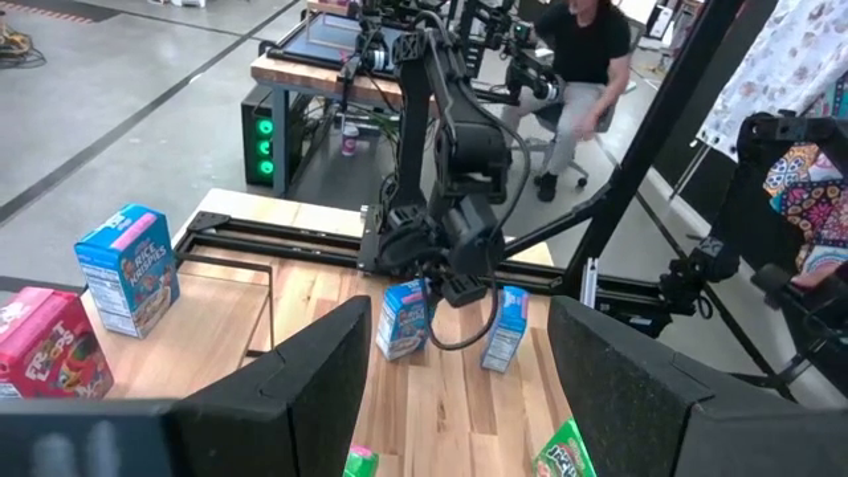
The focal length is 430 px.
1. Give the along-axis distance from the fingertip plane to the red box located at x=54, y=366. (in cm)
About 18.3 centimetres.
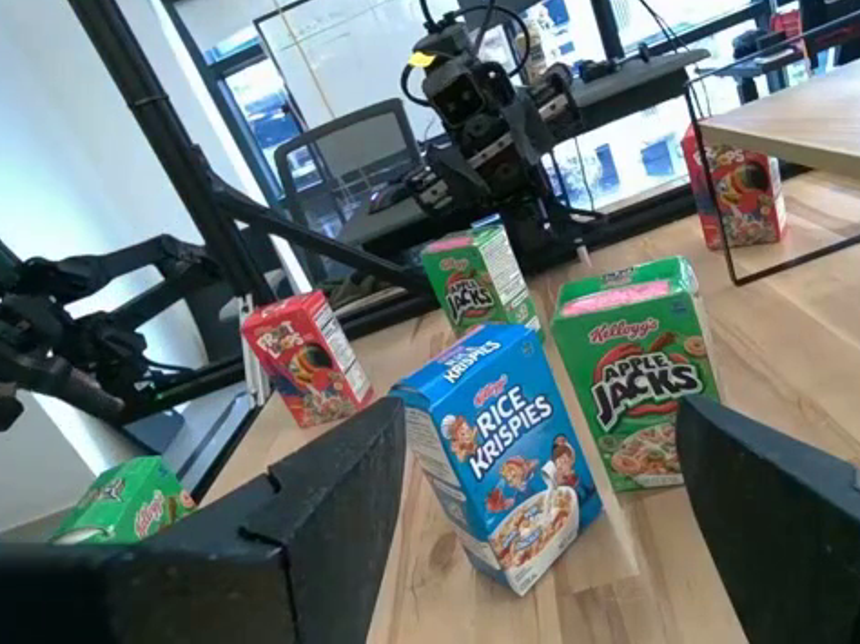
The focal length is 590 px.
2. Give the along-axis distance from the fingertip plane to the blue box located at x=494, y=445. (in cm)
About 15.1 centimetres.
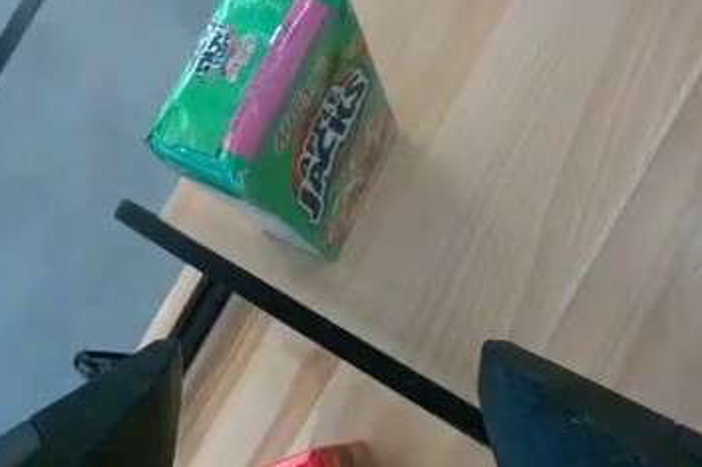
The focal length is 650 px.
3. Give the along-axis distance from the fingertip plane to the green cereal box located at x=273, y=128. (in cm)
About 10.6 centimetres.
